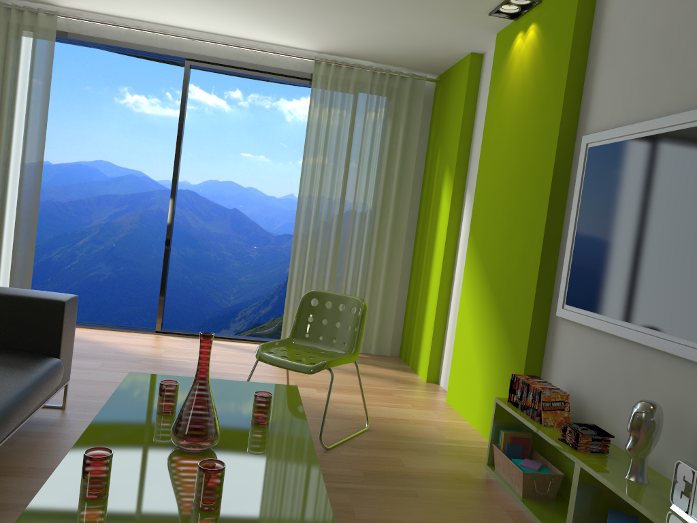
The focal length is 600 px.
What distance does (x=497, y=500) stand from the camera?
2781 millimetres

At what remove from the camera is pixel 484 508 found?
2.68m

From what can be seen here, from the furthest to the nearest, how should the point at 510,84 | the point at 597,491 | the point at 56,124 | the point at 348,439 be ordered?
the point at 56,124 → the point at 510,84 → the point at 348,439 → the point at 597,491

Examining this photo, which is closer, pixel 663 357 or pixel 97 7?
pixel 663 357

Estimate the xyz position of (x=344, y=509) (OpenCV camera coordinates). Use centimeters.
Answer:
(-2, 103, 251)

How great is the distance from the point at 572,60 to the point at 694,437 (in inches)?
77.4

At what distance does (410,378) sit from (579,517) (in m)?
2.62

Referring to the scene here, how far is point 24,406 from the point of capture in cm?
244

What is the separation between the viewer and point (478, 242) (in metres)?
4.11

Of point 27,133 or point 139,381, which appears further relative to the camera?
point 27,133

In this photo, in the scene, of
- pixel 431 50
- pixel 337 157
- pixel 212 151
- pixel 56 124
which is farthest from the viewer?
pixel 212 151

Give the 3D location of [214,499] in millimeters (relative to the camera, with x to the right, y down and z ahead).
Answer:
(-365, 649, 1647)

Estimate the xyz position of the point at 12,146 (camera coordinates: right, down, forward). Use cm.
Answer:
(-274, -94, 493)

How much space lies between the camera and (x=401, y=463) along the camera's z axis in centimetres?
309

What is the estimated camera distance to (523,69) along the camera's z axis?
371 cm

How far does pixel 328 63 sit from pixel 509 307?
114 inches

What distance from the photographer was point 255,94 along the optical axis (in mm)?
11369

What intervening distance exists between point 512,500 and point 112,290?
968 cm

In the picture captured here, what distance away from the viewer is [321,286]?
546cm

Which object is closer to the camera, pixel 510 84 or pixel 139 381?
pixel 139 381

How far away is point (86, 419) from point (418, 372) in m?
2.77

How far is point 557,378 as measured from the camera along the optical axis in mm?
3116

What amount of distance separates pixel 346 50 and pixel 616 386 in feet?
11.8
